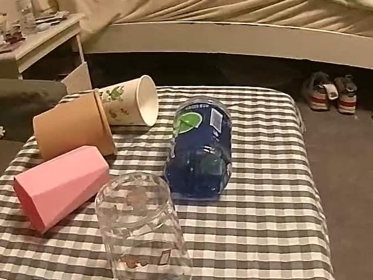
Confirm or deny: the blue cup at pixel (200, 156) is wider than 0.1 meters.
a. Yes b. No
b
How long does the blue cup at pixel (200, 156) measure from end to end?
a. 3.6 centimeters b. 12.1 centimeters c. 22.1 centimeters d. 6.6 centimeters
b
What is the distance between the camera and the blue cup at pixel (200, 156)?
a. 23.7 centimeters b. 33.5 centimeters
b
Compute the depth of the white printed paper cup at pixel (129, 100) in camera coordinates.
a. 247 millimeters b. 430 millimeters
b
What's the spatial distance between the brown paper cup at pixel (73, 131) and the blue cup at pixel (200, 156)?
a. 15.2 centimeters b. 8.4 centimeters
a
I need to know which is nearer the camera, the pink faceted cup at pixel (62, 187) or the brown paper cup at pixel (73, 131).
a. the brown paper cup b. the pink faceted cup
b
